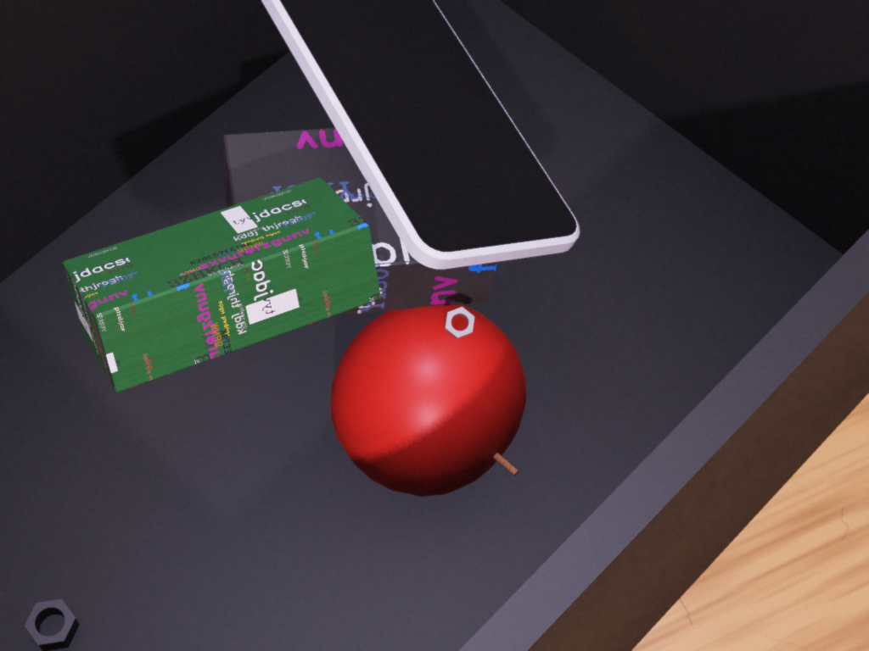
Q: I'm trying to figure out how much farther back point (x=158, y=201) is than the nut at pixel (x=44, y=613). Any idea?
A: Around 9.0 centimetres
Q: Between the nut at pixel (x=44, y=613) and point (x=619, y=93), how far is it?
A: Around 32.7 centimetres
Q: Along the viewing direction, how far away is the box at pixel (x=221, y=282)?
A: Around 50.3 centimetres
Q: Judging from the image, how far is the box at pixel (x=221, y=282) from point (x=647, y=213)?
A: Around 24.0 centimetres
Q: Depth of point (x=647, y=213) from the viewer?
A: Around 68.2 centimetres
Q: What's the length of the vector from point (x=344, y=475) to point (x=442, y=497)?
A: Around 3.9 centimetres
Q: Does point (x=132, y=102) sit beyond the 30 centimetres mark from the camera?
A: Yep
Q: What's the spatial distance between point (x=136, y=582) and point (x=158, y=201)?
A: Around 16.8 centimetres
